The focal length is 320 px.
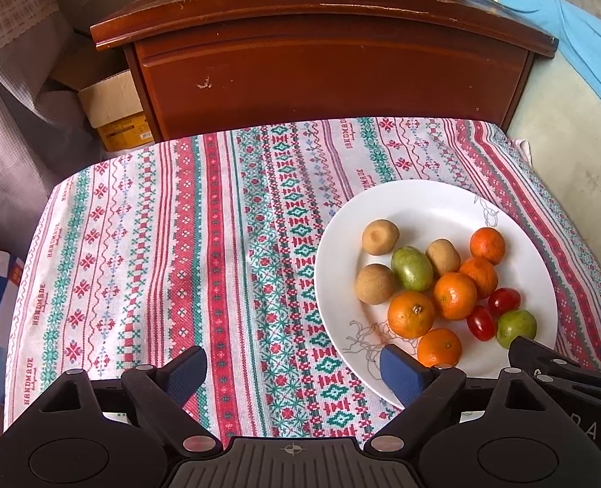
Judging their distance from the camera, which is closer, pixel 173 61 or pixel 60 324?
pixel 60 324

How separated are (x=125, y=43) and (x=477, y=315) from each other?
36.8cm

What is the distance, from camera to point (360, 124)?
32.6 cm

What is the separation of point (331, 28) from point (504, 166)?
0.242 m

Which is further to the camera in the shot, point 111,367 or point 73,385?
point 111,367

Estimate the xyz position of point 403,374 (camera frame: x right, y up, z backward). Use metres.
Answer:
(0.038, -0.047, -0.106)

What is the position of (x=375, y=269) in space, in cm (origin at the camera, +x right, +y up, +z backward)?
(4.9, -1.7, -20.5)

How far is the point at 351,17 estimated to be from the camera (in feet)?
0.788

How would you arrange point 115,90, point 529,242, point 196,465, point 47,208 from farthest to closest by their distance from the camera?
point 115,90 → point 47,208 → point 529,242 → point 196,465

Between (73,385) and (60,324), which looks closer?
(73,385)

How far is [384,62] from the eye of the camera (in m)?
0.284

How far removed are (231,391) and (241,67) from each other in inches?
11.12

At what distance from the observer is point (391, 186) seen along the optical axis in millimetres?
271

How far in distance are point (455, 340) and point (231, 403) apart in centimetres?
14.6

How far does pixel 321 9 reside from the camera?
0.731ft

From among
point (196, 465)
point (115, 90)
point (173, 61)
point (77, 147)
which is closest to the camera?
point (196, 465)

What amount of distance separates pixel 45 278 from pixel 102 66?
44.1 cm

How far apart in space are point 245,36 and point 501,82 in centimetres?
29.8

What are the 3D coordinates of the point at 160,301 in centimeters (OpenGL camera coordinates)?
(-10.3, -4.1, -21.8)

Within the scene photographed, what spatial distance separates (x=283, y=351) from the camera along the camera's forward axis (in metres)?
0.201

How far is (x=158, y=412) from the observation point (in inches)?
2.65

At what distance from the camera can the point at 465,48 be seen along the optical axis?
0.265 meters

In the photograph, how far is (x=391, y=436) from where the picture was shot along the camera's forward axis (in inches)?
2.37
